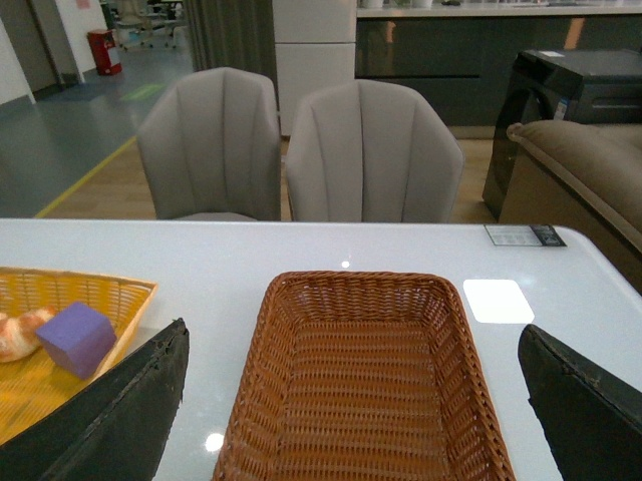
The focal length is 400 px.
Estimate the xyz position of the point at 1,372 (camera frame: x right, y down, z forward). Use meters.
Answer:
(-0.399, 0.158, 0.493)

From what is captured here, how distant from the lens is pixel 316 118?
1.02 metres

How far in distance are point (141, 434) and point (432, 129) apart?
1.03 meters

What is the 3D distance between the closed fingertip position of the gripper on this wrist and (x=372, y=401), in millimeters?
394

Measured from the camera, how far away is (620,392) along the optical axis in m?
0.07

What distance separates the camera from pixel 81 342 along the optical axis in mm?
465

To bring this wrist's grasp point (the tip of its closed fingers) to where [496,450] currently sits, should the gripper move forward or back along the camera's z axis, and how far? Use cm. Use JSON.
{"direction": "forward", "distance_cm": 24.6}

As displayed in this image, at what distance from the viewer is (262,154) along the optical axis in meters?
1.17

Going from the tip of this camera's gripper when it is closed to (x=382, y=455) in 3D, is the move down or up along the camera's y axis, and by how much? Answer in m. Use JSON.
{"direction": "down", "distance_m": 0.192}

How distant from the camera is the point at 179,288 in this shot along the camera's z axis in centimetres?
63.2

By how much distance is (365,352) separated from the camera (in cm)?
51.6

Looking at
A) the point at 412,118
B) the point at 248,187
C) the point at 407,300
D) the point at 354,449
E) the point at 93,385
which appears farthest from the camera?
the point at 248,187

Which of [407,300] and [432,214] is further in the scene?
[432,214]

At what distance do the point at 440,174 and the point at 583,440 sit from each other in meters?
1.01

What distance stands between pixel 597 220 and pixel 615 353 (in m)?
0.75

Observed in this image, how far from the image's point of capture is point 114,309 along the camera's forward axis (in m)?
0.56

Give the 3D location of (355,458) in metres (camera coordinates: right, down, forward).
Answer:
(0.035, 0.216, 0.402)

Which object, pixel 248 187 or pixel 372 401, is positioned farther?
pixel 248 187

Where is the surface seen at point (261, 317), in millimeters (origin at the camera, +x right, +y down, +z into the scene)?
(-72, 86, 480)

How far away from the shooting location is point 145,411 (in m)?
0.08

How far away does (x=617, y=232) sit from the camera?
1051 mm

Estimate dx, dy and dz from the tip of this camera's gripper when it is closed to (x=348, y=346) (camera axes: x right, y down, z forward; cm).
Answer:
(2.8, 11.0, 42.4)

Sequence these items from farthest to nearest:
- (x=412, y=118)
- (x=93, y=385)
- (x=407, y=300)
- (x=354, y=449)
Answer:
(x=412, y=118) > (x=407, y=300) > (x=354, y=449) > (x=93, y=385)

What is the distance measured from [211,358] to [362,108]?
0.75m

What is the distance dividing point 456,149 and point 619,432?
102.0 centimetres

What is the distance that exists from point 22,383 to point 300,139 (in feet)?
2.44
